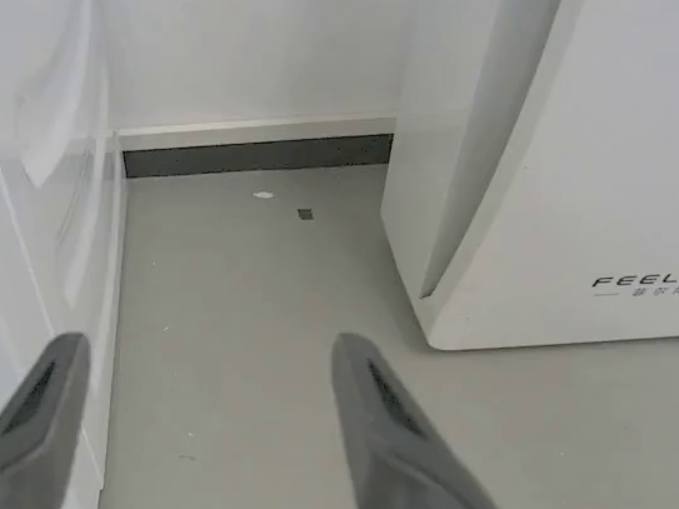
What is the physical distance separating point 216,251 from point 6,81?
439mm

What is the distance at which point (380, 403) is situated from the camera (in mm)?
95

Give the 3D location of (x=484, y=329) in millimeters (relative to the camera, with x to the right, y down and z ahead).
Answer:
(127, 69, 594)

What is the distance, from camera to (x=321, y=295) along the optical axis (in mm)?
673

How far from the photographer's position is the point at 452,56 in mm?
511

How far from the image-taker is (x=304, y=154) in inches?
33.28

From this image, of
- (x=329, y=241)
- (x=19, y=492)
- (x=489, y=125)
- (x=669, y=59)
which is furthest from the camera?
(x=329, y=241)

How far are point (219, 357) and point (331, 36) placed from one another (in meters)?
0.396

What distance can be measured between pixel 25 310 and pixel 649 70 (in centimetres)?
38.7

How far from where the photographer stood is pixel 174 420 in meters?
0.531

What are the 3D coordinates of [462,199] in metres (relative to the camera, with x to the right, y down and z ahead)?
(0.094, -0.043, 0.534)

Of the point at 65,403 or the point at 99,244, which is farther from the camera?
the point at 99,244

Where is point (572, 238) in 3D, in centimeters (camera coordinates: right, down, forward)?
(17.2, -1.1, 52.2)

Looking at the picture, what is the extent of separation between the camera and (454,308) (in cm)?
56.7

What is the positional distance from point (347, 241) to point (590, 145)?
330 millimetres

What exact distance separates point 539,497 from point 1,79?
0.490 m

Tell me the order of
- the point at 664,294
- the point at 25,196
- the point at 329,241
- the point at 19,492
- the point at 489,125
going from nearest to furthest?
the point at 19,492 < the point at 25,196 < the point at 489,125 < the point at 664,294 < the point at 329,241

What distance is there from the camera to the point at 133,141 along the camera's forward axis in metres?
0.791

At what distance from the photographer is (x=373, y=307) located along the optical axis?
667 millimetres

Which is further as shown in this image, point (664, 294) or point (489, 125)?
point (664, 294)

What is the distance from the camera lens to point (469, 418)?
0.574 m

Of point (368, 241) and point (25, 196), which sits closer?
point (25, 196)

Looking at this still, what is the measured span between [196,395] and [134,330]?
10.8 centimetres
